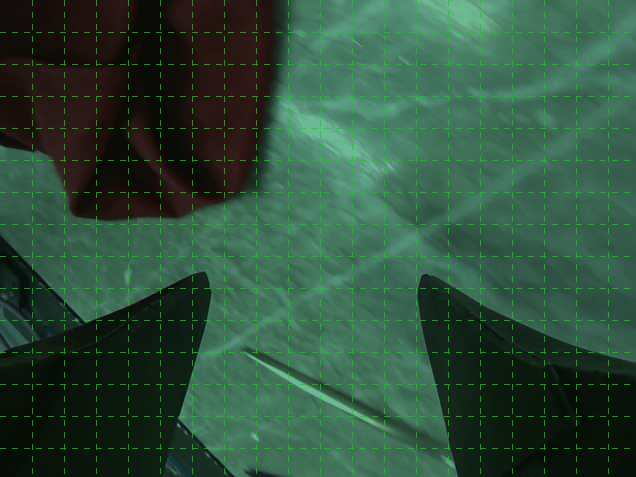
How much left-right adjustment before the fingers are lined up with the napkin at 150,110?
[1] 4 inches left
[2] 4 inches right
[1]
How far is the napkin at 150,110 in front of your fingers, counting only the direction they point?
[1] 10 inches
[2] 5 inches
[2]
